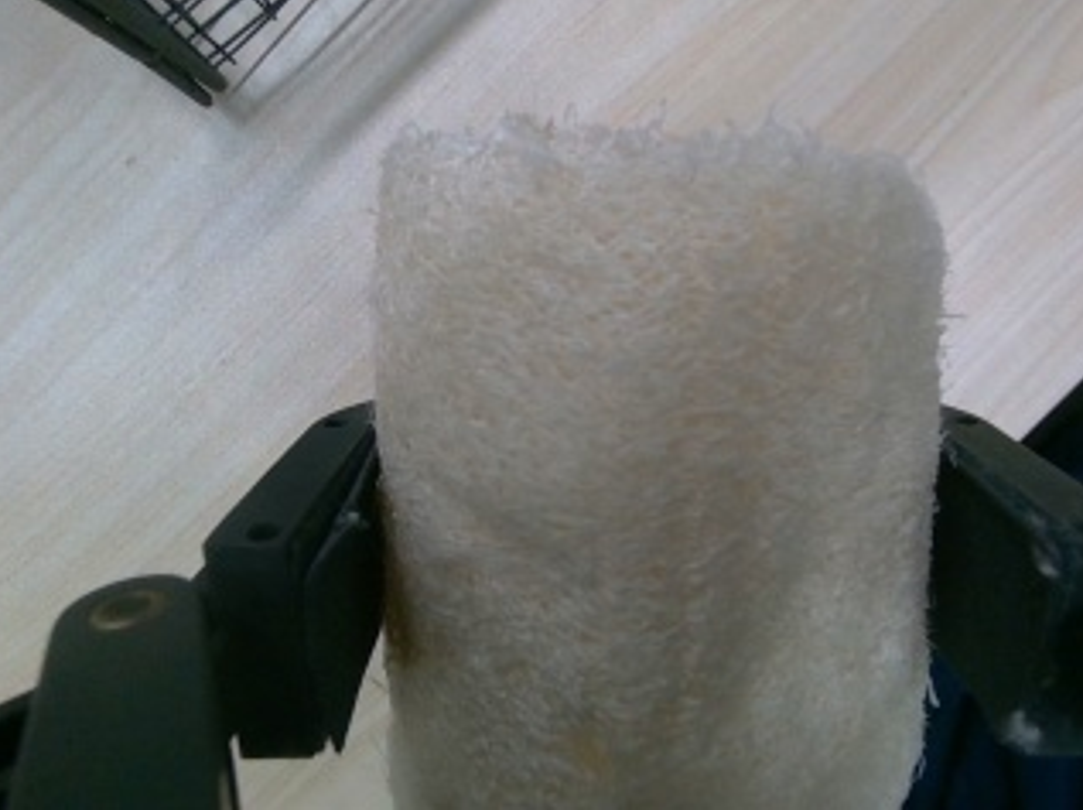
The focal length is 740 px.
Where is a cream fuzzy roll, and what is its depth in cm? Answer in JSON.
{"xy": [657, 299], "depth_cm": 6.6}
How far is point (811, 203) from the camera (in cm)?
6.7
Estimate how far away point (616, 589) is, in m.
0.07
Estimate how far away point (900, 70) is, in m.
0.19
